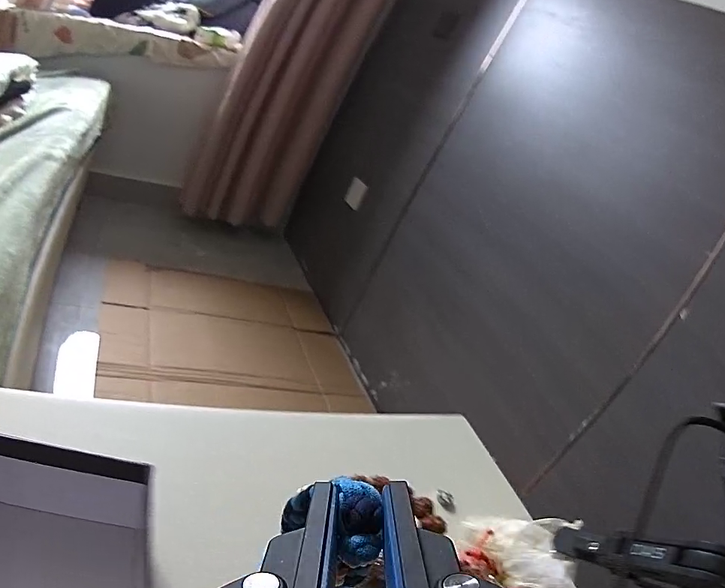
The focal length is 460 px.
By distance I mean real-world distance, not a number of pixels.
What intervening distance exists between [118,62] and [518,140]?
127.8 centimetres

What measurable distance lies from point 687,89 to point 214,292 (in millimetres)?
1251

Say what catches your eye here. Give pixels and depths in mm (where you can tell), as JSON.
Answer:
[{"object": "pale table", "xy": [218, 455], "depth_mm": 277}, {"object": "blue braided bracelet", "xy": [357, 519]}, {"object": "open black box", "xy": [53, 459], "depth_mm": 165}]

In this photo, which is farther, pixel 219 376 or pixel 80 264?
pixel 80 264

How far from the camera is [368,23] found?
1.415 m

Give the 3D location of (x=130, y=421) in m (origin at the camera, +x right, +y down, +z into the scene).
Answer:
(-0.152, 0.078, 0.265)

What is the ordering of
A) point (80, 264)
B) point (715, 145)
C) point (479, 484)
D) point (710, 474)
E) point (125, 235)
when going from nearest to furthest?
point (479, 484) → point (710, 474) → point (715, 145) → point (80, 264) → point (125, 235)

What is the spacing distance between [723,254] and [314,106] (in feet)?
4.416

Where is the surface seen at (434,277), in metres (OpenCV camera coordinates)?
(0.163, -0.039, 1.054)

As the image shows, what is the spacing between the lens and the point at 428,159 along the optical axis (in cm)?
115.3

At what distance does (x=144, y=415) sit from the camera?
0.275 m

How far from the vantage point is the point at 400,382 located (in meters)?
1.079

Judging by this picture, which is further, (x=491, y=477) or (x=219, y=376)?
(x=219, y=376)

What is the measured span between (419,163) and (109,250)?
0.917 metres

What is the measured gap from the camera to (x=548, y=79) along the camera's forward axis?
86.3 cm

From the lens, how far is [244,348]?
3.697 ft

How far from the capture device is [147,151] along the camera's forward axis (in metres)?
1.491

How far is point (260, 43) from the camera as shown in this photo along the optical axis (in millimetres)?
1304
